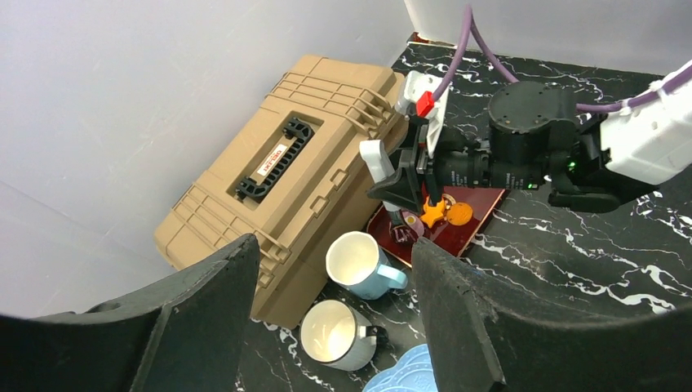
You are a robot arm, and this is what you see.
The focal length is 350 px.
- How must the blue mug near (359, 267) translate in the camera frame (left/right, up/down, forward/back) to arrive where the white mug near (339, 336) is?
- 2.8 centimeters left, 9.0 centimeters down and 2.4 centimeters back.
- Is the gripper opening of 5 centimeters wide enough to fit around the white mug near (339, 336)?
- No.
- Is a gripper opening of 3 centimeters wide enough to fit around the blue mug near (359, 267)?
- No.
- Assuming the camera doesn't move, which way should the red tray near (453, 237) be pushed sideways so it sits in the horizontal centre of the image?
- Left.
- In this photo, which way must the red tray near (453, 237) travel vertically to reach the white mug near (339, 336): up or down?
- Down.
